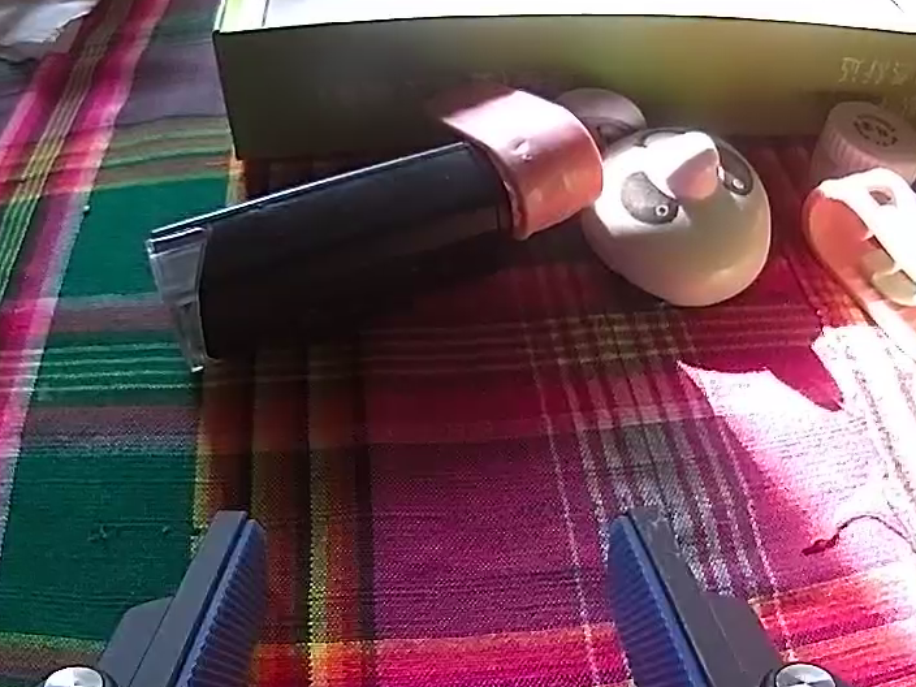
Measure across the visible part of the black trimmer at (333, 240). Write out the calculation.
Real size ≈ 8.1 cm
Endpoints: (169, 309), (592, 133)
Apparent size = √((592 − 169)² + (309 − 133)²) = 458 px
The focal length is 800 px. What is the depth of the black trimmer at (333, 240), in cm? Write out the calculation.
Depth = focal length × real size ÷ apparent size = 800 × 8.1 ÷ 458 = 14.1 cm
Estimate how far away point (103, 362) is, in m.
0.153
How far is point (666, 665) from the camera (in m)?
0.086
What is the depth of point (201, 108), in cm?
20.8
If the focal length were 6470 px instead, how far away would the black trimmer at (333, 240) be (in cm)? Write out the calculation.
Depth = focal length × real size ÷ apparent size = 6470 × 8.1 ÷ 458 = 114.4 cm
